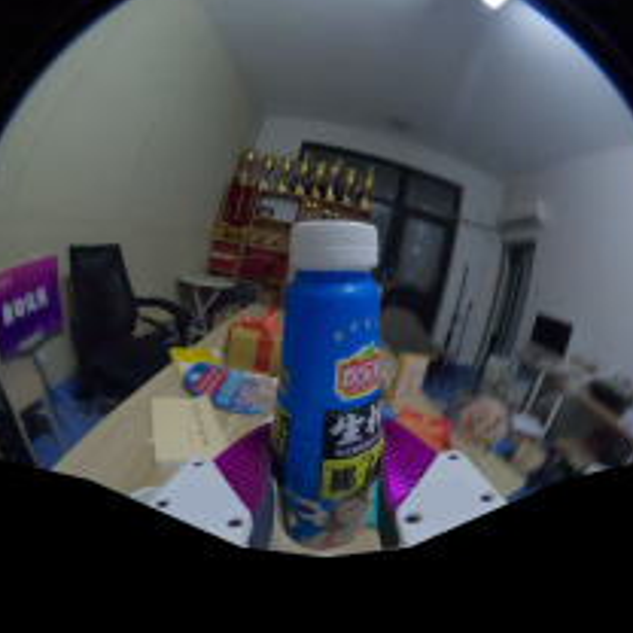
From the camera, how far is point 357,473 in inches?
3.77

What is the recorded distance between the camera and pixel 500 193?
9.813 ft

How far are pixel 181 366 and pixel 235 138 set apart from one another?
301.5cm

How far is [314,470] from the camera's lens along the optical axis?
9.4cm

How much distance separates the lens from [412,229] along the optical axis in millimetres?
3273

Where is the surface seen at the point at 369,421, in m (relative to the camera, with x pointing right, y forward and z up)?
(0.020, 0.096, -0.041)

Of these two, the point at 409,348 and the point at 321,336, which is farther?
the point at 409,348

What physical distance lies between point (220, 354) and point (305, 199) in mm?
2656

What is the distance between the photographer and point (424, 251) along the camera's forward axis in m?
3.32

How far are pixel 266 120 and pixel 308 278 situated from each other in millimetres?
3991

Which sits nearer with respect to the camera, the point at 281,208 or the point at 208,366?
the point at 208,366

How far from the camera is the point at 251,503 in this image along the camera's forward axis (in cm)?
7.0

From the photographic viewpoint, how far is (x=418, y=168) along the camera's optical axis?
3016 mm

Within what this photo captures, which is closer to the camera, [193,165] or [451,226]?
[193,165]

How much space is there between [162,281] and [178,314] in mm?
1128

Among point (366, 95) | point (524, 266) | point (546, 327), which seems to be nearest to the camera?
point (546, 327)

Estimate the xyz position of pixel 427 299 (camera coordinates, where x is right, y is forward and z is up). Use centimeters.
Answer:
(153.5, 346.0, 23.2)

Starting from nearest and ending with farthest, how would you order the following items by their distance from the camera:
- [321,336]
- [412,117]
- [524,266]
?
1. [321,336]
2. [412,117]
3. [524,266]

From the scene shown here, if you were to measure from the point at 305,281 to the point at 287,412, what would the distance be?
5.0cm

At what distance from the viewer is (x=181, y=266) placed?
246.9cm

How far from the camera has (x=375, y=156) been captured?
3015 mm

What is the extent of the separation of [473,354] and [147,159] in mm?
4592

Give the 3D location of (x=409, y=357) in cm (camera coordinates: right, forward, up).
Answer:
(26.0, 71.1, -11.6)
